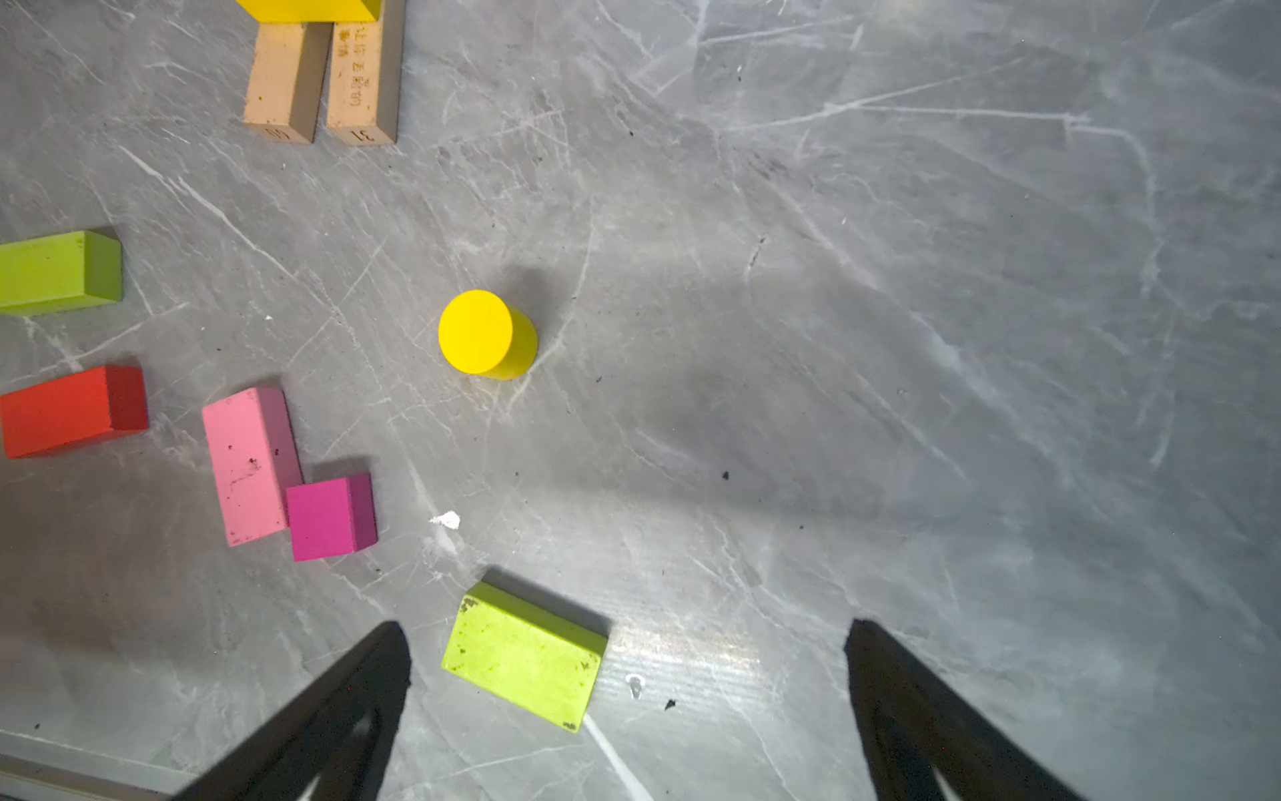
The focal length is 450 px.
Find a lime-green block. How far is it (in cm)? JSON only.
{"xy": [514, 649], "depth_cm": 17.6}
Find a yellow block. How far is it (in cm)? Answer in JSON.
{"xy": [487, 332], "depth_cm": 16.9}
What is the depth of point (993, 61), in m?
0.181
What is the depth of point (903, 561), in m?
0.175
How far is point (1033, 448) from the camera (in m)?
0.171
